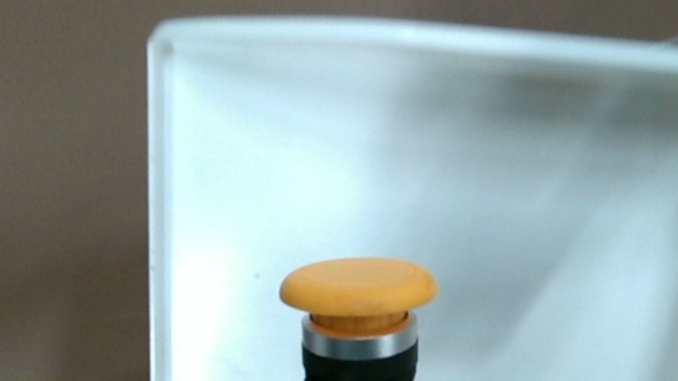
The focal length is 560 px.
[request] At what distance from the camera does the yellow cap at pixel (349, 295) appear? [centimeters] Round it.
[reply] Approximately 14 cm.
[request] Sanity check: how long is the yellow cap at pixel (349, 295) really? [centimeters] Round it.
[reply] Around 4 cm, longest side.
